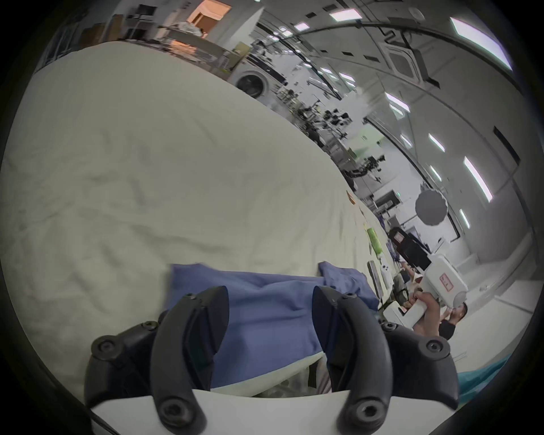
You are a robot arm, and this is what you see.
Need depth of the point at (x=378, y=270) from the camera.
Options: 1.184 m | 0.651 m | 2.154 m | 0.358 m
0.651 m
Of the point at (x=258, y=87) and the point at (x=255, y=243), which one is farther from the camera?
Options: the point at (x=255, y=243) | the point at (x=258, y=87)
the point at (x=258, y=87)
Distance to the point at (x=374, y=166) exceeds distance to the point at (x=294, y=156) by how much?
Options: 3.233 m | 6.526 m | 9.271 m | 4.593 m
3.233 m
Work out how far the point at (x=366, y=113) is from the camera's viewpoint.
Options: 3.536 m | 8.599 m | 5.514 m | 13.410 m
5.514 m
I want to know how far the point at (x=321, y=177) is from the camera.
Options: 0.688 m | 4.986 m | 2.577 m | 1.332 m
0.688 m
